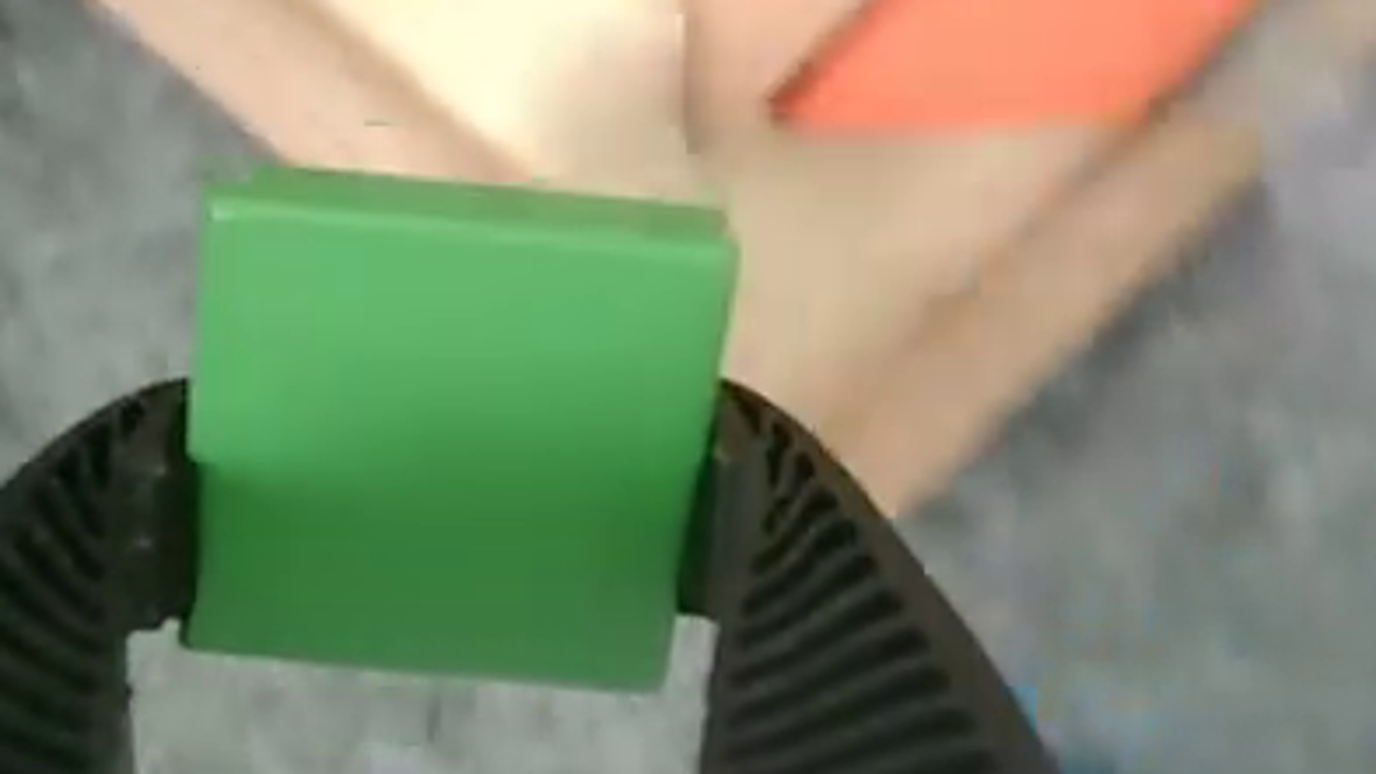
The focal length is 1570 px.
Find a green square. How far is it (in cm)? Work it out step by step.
Location: (456, 383)
Opposite edges: (195, 404), (701, 453)
Apparent size = √((701 - 195)² + (453 - 404)²) = 508 px
Actual size ≈ 3.7 cm
Distance = focal length × actual size / apparent size = 1570 × 3.7 / 508 = 11.4 cm
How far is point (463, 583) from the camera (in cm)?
11.9
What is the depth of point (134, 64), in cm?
16.1
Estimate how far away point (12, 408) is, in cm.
17.0
